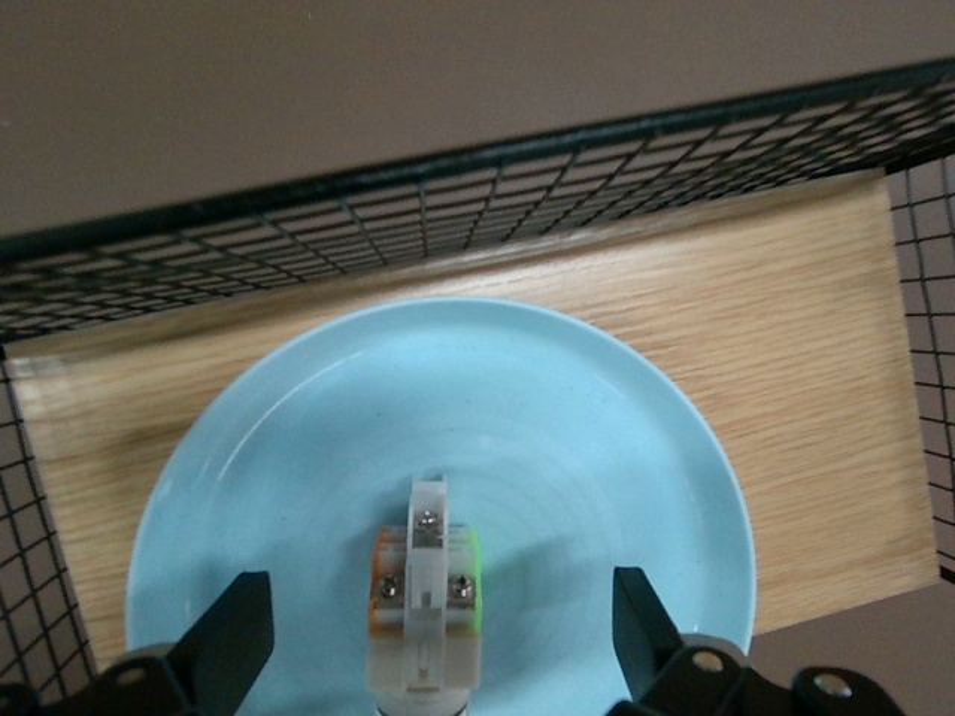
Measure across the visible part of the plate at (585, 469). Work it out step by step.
True size ≈ 17.5 cm
Edge pixels: (146, 507), (743, 507)
Size in pixels = 743 - 146 = 597 px
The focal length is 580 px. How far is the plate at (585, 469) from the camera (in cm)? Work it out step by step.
Distance = focal length · true size / size in pixels = 580 · 17.5 / 597 = 17.0 cm
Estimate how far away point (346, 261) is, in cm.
15.6
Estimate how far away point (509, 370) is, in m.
0.178
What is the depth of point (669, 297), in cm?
18.6
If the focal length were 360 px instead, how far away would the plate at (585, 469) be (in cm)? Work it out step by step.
Distance = focal length · true size / size in pixels = 360 · 17.5 / 597 = 10.6 cm
